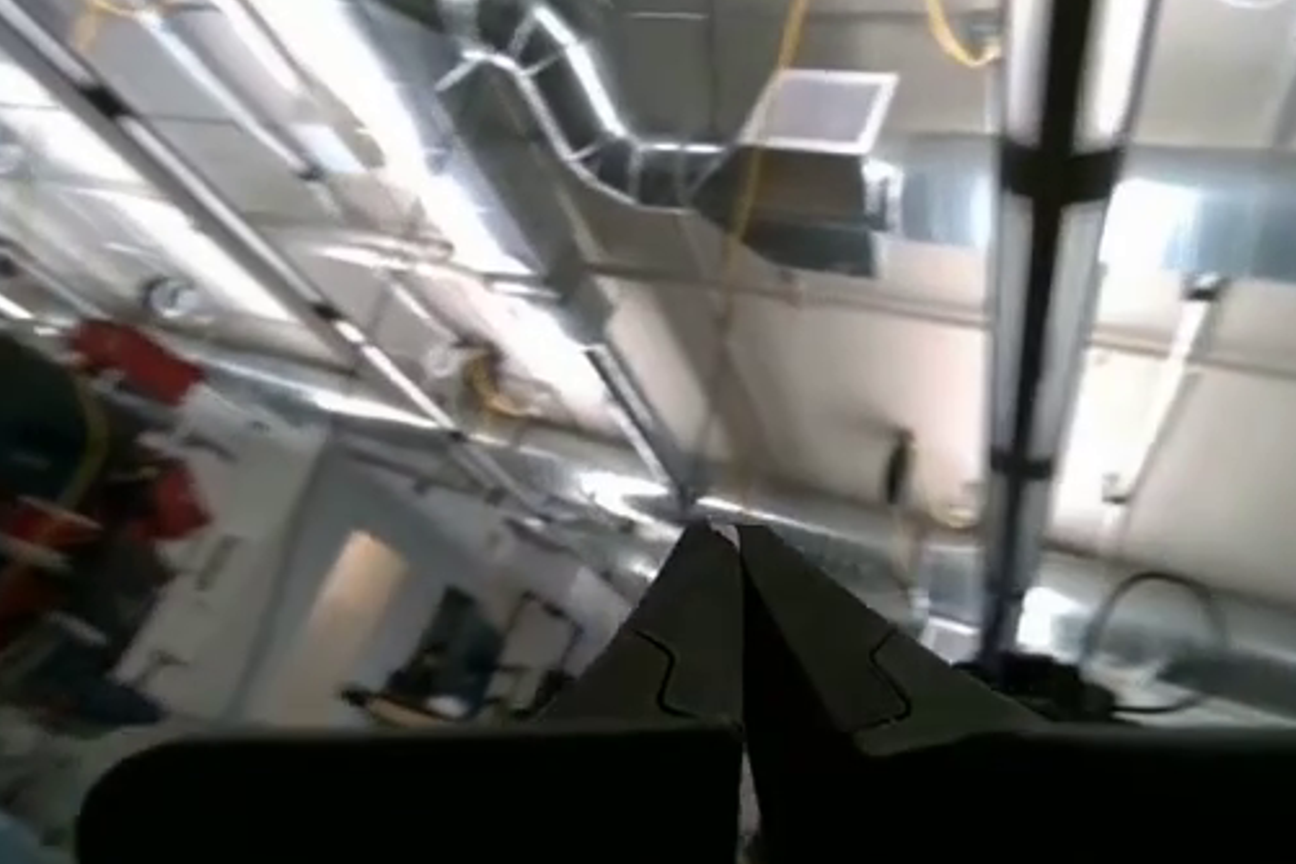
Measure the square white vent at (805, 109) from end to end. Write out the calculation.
Actual span ≈ 38.0 cm
Endpoints: (756, 106), (885, 115)
Span in the image = √((885 - 756)² + (115 - 106)²) = 129 px
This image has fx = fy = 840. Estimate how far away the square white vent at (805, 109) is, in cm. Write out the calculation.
Distance = focal length × actual span / span in the image = 840 × 38.0 / 129 = 247.4 cm
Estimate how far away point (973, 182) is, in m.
2.293
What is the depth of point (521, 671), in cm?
484.0
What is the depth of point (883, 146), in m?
2.340
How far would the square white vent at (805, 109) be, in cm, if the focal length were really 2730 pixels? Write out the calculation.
Distance = focal length × actual span / span in the image = 2730 × 38.0 / 129 = 804.2 cm
